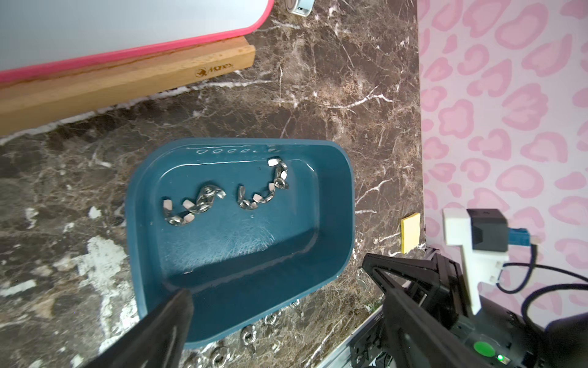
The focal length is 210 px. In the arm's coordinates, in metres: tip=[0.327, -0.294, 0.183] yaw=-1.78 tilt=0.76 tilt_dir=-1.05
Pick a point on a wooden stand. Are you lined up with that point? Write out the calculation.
Wooden stand: at (126, 80)
Spot straight below the gripper: (201, 234)
Offset right in the image ~ -0.063 m
Offset up in the image ~ 0.119 m
Image right, in the arm's axes = (cos(yaw), sin(yaw)) = (cos(-1.78), sin(-1.78)) = (-0.208, -0.978)
Image up, in the arm's axes = (-sin(yaw), cos(yaw)) = (0.978, -0.208)
Move = offset right * image right + offset up * image up = -0.063 * (-0.208, -0.978) + 0.119 * (0.978, -0.208) = (0.129, 0.037) m
Target = tip + move = (0.327, -0.294) + (0.129, 0.037) = (0.456, -0.257) m
Distance to move = sqrt(0.129**2 + 0.037**2) = 0.134 m
Lined up (within 0.02 m)? 0.134 >= 0.02, so no
